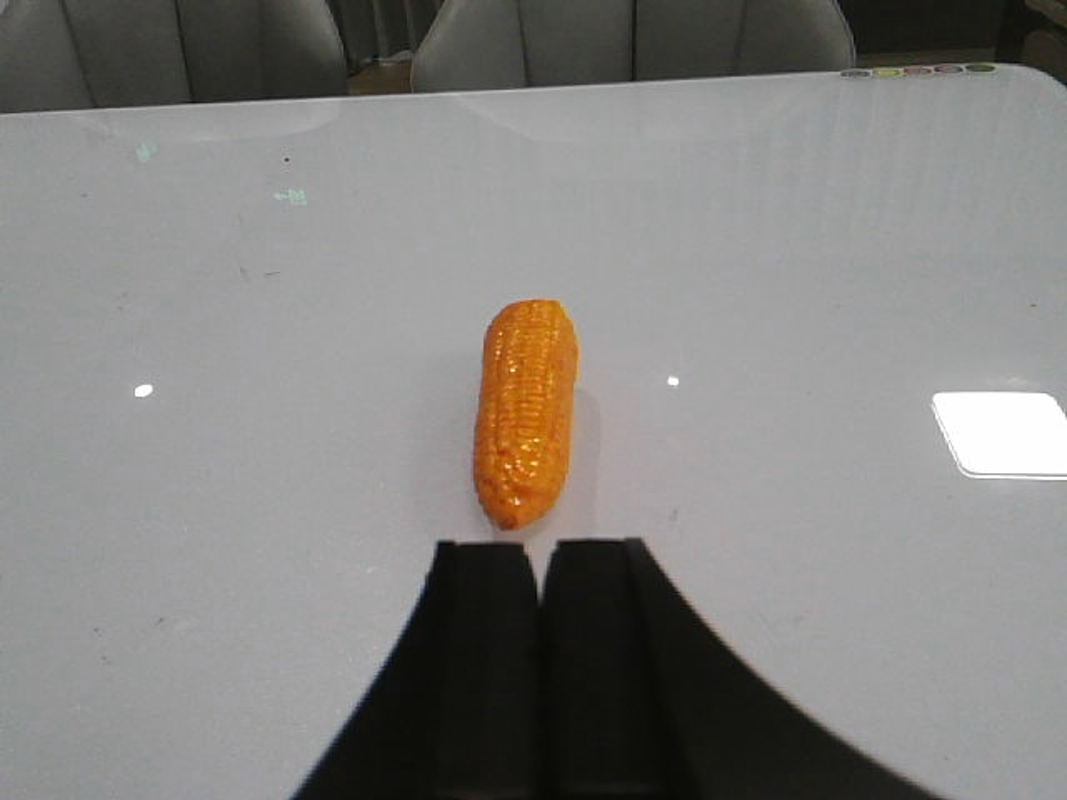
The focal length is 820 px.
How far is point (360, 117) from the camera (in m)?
0.783
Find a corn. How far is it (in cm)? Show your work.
Location: (530, 345)
Opposite edges: (478, 410), (570, 418)
Span in the image = √((570 - 478)² + (418 - 410)²) = 92 px
Actual span ≈ 3.8 cm
Depth = focal length · actual span / span in the image = 820 · 3.8 / 92 = 33.9 cm
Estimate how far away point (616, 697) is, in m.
0.082
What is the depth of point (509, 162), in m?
0.667
